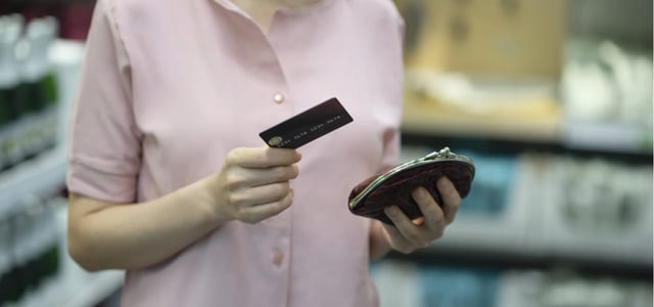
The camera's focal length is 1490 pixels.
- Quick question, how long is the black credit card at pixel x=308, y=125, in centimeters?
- That's around 8.2 cm.
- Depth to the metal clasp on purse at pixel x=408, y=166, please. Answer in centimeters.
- Somewhere near 144.7 cm.
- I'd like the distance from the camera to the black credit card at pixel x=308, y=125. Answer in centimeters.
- Maybe 139.1 cm.
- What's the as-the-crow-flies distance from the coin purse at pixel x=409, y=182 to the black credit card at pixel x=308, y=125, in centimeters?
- It's about 14.1 cm.
